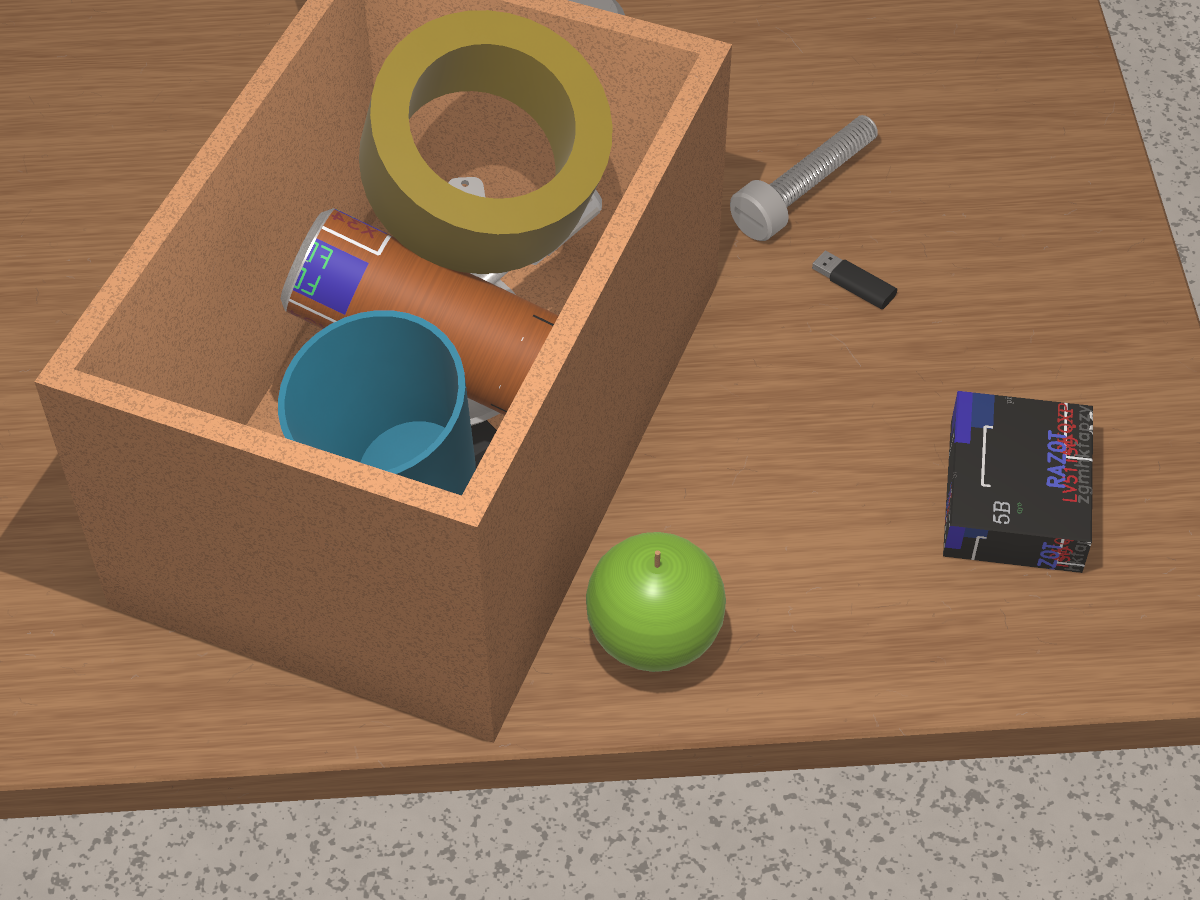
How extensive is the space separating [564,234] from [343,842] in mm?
946

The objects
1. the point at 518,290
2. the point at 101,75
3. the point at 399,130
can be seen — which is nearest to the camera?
the point at 399,130

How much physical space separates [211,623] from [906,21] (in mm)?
566

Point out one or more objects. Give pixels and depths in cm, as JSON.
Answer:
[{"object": "USB stick", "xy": [855, 280], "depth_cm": 114.9}]

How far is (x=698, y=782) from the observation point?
1855 mm

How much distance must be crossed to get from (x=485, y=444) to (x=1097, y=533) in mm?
302

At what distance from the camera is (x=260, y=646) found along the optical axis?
39.53 inches

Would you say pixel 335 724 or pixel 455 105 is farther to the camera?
pixel 455 105

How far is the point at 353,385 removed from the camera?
978 millimetres

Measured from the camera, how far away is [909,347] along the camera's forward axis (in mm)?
1131

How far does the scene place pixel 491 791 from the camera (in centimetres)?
185.0

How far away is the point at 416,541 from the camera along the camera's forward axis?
0.879 meters

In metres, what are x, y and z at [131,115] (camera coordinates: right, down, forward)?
(-0.267, -0.191, 1.236)

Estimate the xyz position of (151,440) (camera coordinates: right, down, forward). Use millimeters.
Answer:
(-186, -4, 898)

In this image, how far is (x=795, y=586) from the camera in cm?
104.1

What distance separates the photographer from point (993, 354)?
112.8 centimetres

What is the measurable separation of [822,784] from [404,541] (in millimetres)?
1038

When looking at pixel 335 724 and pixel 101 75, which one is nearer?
pixel 335 724
